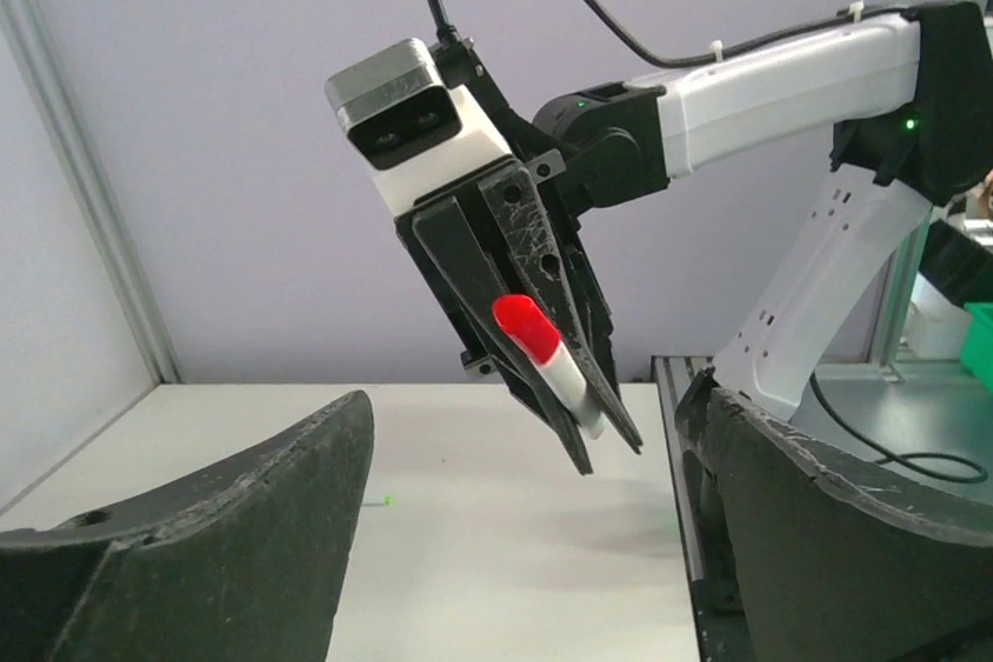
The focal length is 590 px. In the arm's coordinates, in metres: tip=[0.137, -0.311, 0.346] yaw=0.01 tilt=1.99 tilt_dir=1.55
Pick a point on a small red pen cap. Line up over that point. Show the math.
Small red pen cap: at (520, 317)
Spot straight below the gripper: below the image
Error right in the image ≈ -0.005 m
Error up in the image ≈ 0.029 m
Image right, in the arm's axes = (cos(yaw), sin(yaw)) = (cos(0.01), sin(0.01)) = (1.000, 0.010)
Image up, in the arm's axes = (-sin(yaw), cos(yaw)) = (-0.010, 1.000)
Move = error right × image right + error up × image up = -0.005 × (1.000, 0.010) + 0.029 × (-0.010, 1.000) = (-0.005, 0.029) m
Target = tip + move = (0.137, -0.311) + (-0.005, 0.029) = (0.132, -0.282) m
Distance to move = √((-0.005)² + 0.029²) = 0.029 m
Lined up before moving (within 0.02 m)? 0.029 ≥ 0.02, so no
